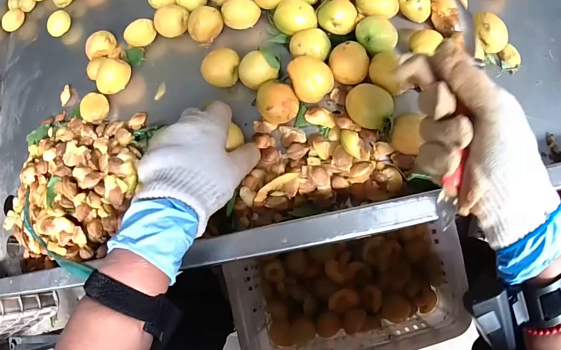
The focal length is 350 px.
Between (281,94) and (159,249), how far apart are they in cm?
20.5

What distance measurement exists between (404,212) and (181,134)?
0.215 metres

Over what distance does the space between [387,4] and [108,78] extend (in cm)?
38.2

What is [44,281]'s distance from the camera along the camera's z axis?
36.7 centimetres

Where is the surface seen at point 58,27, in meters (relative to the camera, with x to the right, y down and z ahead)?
(-0.393, -0.288, 0.503)

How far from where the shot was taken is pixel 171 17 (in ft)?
1.414

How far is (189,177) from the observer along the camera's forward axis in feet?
0.932

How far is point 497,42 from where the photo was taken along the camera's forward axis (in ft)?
1.143

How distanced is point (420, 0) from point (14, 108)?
2.265 feet

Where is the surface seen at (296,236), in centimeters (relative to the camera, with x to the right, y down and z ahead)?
(1.5, 5.7, 31.7)

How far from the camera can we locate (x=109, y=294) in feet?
0.761

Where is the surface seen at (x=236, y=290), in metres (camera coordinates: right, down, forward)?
(-0.065, 0.172, 0.496)

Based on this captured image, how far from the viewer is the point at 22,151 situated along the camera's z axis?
1.598 feet

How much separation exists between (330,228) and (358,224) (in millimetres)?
26

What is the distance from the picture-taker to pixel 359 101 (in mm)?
349

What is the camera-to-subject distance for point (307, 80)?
0.356 metres

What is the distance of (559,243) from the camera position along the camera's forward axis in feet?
0.596
